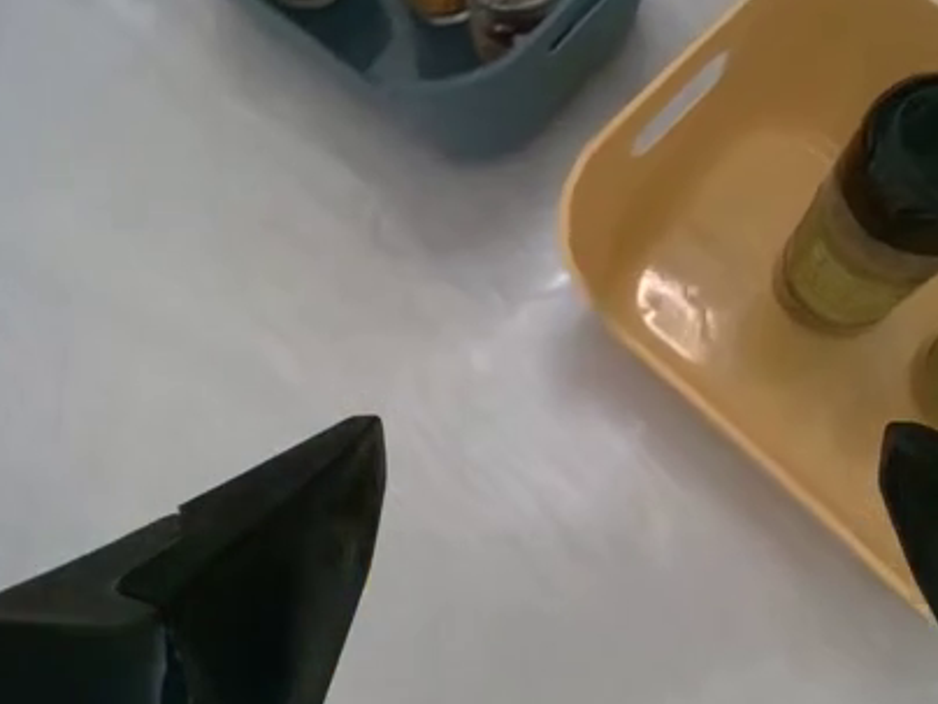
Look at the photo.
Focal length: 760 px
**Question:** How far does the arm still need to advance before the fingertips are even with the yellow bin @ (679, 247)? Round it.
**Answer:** About 18 cm, forward only.

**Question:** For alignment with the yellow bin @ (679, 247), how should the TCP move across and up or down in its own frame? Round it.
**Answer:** Move the gripper 3 cm right and 2 cm down.

